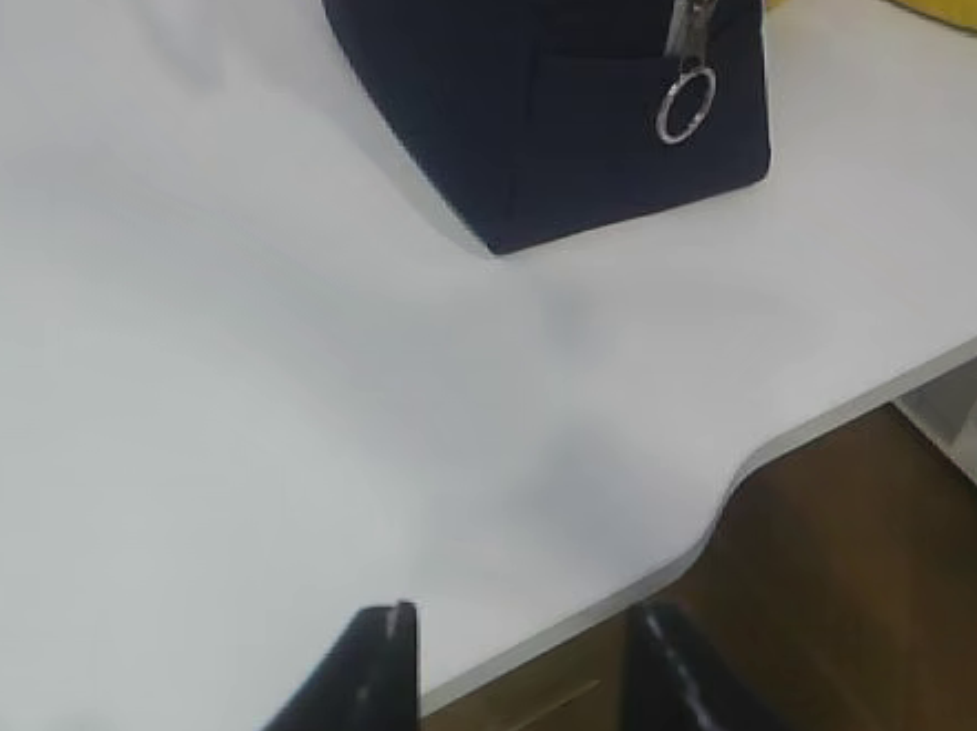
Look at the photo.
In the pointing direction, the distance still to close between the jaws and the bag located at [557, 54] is 30.6 centimeters.
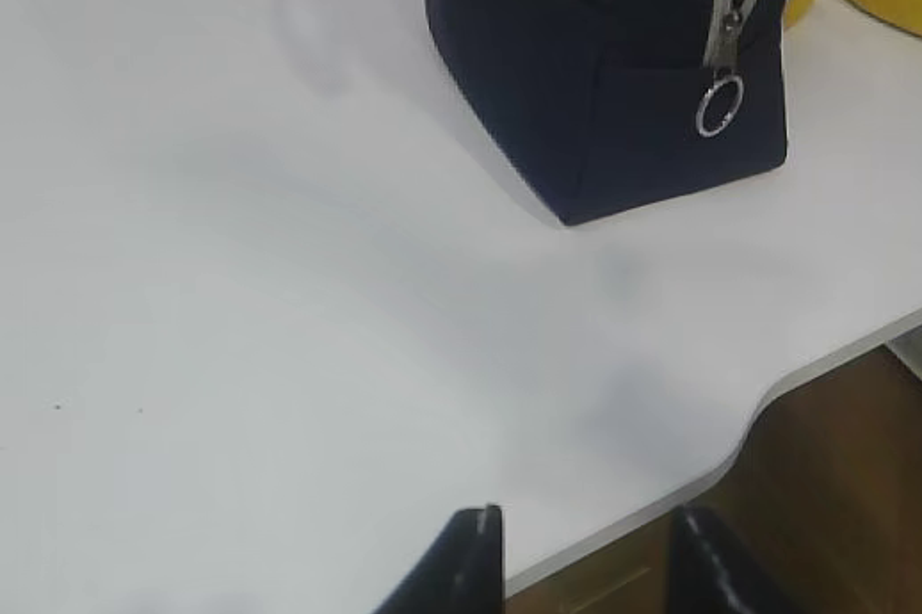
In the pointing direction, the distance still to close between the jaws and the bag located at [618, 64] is 30.6 centimeters.
